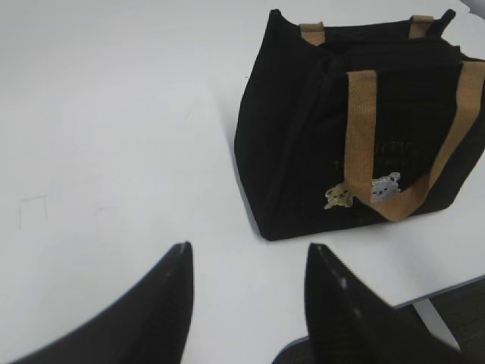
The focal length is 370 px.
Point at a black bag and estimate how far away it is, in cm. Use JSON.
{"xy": [303, 136], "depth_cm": 35.4}
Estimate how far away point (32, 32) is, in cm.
74.7
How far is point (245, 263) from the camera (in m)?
0.42
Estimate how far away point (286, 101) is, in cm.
36.8
